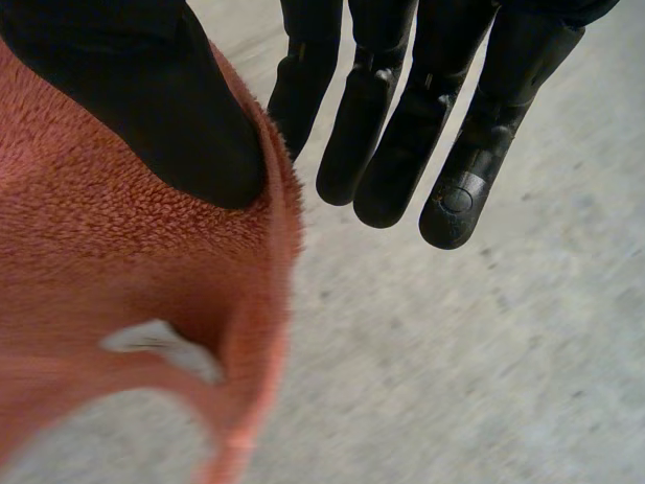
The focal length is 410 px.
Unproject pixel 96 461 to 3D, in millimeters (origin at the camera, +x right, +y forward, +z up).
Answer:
(-257, 466, -250)

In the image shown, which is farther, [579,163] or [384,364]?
[579,163]

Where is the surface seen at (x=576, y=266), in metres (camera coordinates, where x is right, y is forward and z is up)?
(0.412, 0.665, -0.039)

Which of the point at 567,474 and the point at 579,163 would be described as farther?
the point at 579,163

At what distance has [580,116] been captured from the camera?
2.432 ft

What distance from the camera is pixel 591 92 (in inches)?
29.92

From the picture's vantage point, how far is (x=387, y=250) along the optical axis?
1.979ft

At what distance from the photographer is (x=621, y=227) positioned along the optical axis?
703mm

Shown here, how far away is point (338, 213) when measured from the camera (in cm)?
60.0

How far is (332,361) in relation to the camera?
550 millimetres

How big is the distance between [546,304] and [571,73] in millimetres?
445

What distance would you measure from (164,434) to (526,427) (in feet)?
1.600

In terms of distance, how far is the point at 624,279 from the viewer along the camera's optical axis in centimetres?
67.9

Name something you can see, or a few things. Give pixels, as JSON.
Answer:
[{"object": "towel", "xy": [94, 260]}, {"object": "white tag", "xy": [163, 344]}]

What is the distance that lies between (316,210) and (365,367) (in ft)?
0.745

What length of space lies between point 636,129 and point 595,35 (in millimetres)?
204

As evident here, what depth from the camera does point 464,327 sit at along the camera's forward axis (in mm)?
600
